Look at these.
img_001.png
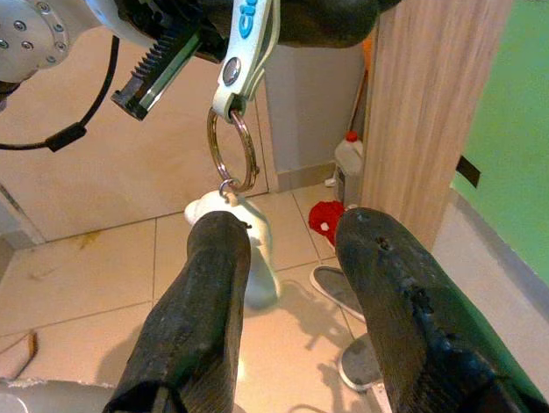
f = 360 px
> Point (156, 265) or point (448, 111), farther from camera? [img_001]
point (156, 265)
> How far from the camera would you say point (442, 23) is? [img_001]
558 millimeters
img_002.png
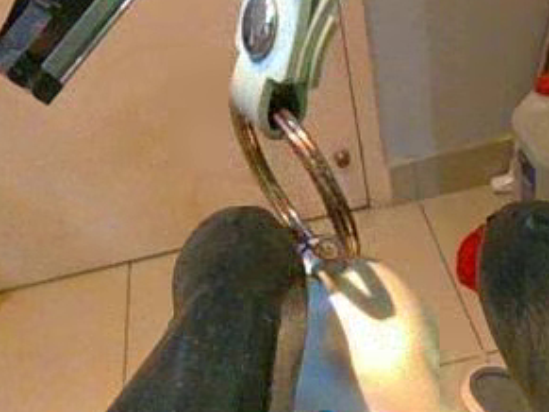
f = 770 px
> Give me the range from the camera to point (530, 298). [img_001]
316 millimeters
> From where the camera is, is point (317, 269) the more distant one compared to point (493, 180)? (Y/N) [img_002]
N
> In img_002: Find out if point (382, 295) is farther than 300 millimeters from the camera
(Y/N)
N
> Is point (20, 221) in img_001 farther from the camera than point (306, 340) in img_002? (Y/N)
Y
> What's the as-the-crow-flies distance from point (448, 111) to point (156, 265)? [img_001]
930 millimeters
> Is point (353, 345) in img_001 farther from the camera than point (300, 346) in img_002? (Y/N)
Y
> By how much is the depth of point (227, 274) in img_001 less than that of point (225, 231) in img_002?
27 millimeters
